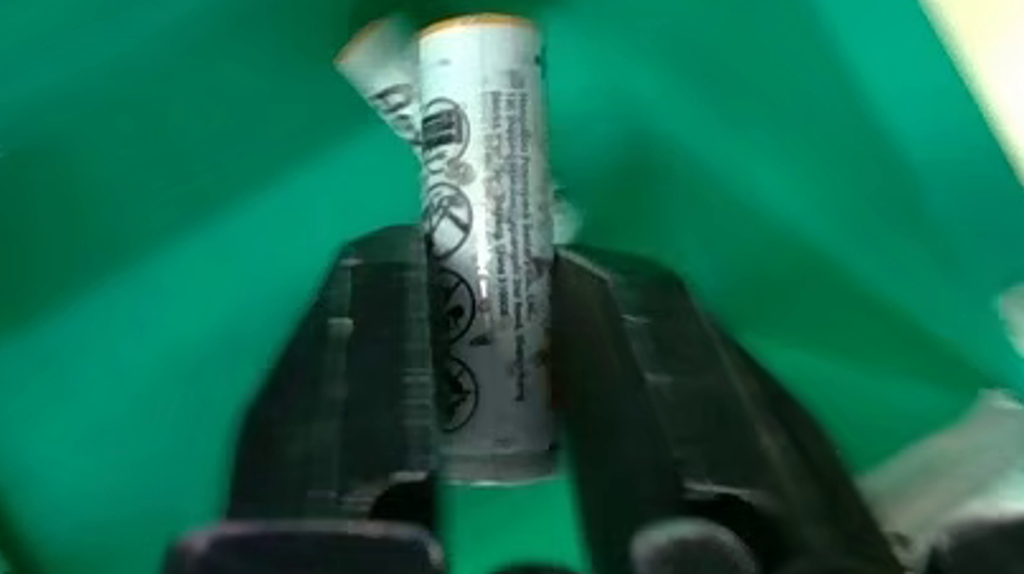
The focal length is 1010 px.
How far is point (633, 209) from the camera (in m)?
0.166
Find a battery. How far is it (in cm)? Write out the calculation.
Position in the image: (481, 120)
Endpoints: (475, 17), (508, 483)
Size in the image = sqrt((508 - 475)^2 + (483 - 17)^2) = 467 px
Actual size ≈ 4.9 cm
Distance = focal length * actual size / size in the image = 1010 * 4.9 / 467 = 10.6 cm
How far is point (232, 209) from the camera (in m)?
0.169
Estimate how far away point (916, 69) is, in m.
0.104
